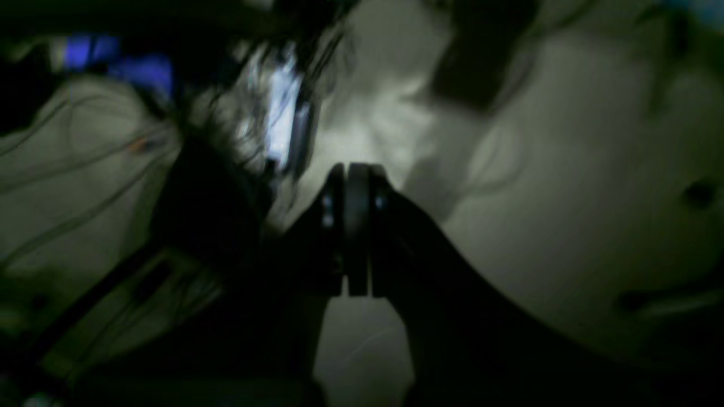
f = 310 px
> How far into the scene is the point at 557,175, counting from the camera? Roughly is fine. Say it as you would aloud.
two hundred eighty-eight millimetres
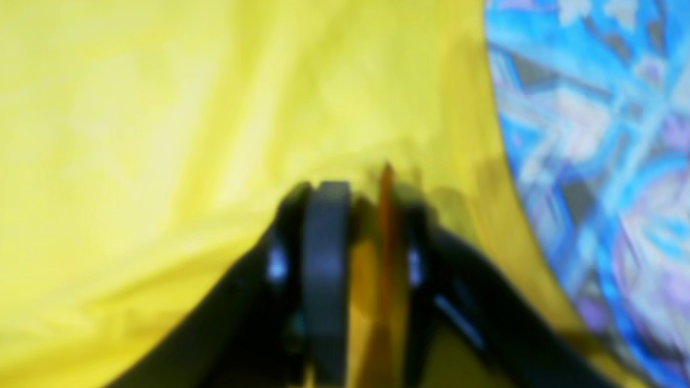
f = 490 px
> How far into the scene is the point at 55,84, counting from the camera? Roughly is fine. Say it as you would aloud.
two hundred twenty-five millimetres
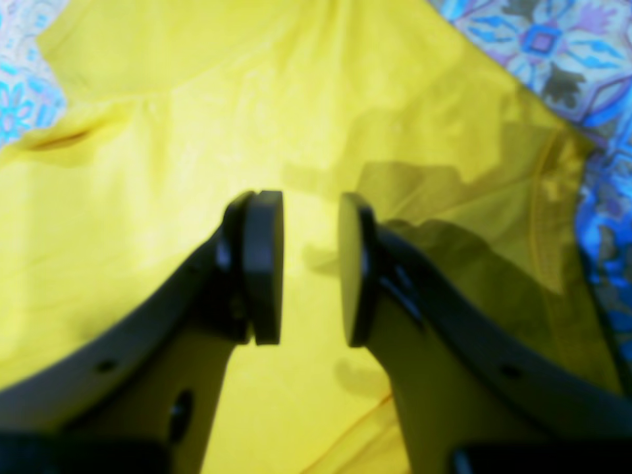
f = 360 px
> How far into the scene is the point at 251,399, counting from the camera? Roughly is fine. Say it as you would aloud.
two hundred four millimetres
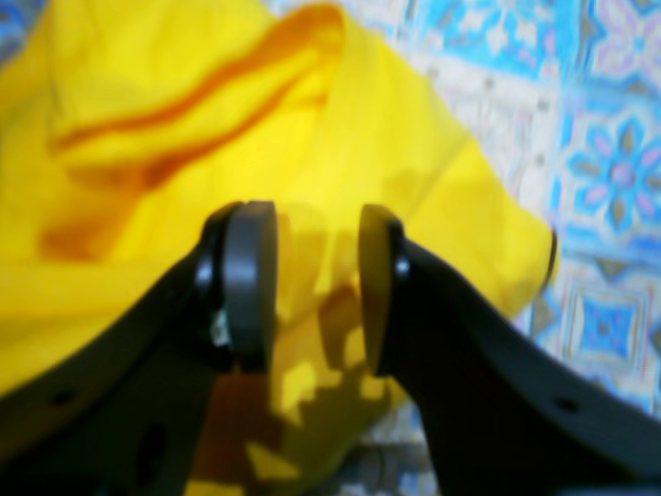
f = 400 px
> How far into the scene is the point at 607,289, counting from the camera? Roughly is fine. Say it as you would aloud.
two hundred sixteen millimetres
